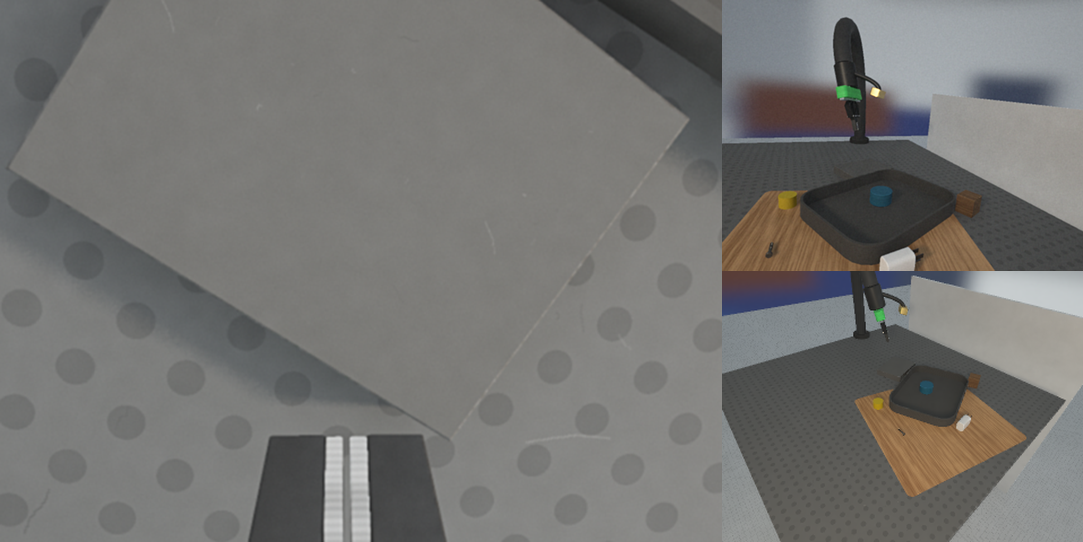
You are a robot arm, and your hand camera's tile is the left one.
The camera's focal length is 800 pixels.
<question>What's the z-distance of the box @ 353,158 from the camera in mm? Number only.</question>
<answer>208</answer>
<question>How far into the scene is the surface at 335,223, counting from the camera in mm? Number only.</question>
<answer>211</answer>
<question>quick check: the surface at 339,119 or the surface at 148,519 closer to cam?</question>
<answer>surface at 339,119</answer>
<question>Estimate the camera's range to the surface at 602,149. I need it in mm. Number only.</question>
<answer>215</answer>
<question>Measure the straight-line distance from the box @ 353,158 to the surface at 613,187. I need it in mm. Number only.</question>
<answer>71</answer>
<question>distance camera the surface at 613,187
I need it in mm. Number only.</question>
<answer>218</answer>
